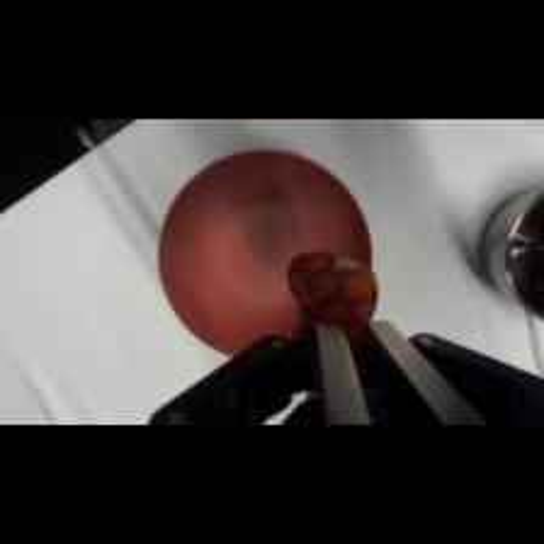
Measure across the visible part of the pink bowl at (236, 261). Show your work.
Actual size ≈ 17.1 cm
Edges: (178, 312), (335, 174)
Apparent size = √((335 − 178)² + (312 − 174)²) = 209 px
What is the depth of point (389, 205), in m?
0.287
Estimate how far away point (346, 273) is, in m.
0.130
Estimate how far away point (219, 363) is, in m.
0.323
